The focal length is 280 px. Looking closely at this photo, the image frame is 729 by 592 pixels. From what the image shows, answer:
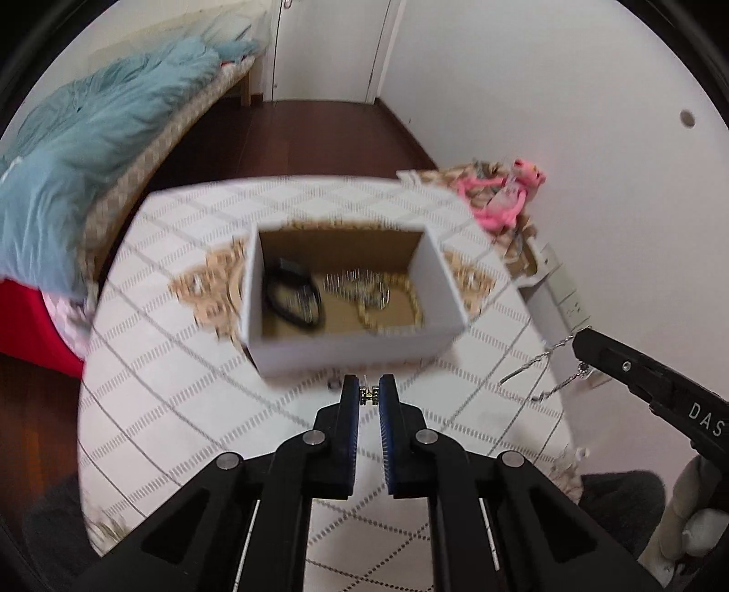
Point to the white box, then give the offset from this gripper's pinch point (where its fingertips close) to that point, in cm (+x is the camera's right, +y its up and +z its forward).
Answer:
(351, 353), offset (-1.2, -0.1, 9.3)

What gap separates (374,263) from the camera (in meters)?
0.308

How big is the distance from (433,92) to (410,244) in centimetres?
139.3

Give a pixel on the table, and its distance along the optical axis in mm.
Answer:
(160, 387), 205 mm

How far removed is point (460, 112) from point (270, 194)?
1.086 meters

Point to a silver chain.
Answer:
(544,355)

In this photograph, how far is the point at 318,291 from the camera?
0.278 m

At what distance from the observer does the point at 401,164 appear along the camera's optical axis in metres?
1.352

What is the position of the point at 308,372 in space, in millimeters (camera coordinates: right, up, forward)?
(-53, -58, 247)

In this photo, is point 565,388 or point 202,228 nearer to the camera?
point 202,228

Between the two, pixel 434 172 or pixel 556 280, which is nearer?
pixel 556 280

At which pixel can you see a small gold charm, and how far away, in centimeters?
[368, 395], 12.7 centimeters

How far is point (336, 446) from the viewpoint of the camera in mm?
77

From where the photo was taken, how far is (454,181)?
2.792ft

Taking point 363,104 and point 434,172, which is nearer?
point 434,172

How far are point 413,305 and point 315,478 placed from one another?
25.2cm

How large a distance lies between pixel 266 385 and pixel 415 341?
0.137 m

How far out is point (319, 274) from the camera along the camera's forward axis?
0.991ft

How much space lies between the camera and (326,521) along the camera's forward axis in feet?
0.588

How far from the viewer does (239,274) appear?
0.289 m

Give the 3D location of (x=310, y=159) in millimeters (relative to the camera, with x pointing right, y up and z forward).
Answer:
(-275, 738, 1221)
